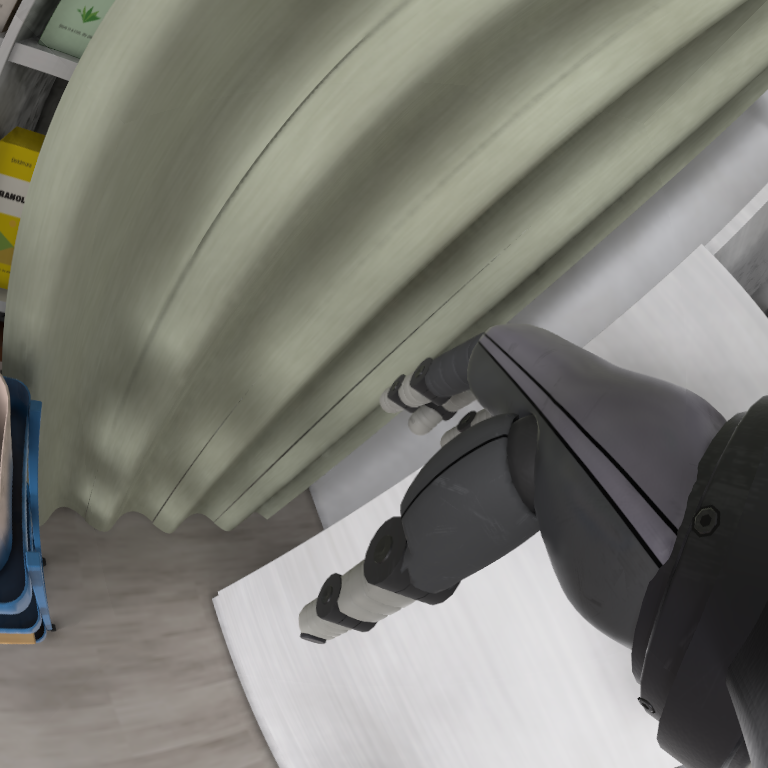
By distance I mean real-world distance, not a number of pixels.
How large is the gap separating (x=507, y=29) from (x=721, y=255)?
1.302 ft

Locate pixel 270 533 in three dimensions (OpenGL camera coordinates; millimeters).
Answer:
(-424, -559, -1324)

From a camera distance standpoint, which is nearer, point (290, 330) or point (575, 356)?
point (575, 356)

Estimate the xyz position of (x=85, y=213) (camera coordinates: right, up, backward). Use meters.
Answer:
(-0.291, 0.166, -0.270)

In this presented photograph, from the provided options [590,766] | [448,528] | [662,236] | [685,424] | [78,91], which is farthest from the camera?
[662,236]

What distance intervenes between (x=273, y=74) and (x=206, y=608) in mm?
1284

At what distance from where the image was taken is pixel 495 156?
1.429ft

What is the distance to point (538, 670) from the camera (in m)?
0.381

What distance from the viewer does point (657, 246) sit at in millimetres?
861

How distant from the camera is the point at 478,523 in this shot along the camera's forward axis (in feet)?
0.244

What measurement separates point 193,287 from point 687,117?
0.881m

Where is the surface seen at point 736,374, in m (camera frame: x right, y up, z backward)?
(0.393, 0.011, -0.302)

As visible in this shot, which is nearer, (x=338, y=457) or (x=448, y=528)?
(x=448, y=528)

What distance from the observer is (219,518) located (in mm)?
1123

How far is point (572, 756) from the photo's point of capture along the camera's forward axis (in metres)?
0.305

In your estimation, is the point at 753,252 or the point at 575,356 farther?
the point at 753,252

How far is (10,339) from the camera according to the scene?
0.334m

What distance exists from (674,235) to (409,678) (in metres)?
1.246

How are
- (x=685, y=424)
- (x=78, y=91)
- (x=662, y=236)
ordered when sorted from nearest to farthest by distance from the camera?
1. (x=685, y=424)
2. (x=78, y=91)
3. (x=662, y=236)

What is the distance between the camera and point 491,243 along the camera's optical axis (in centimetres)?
63.4

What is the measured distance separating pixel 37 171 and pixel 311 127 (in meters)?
0.287

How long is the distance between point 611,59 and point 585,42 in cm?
4.3

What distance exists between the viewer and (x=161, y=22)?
166mm
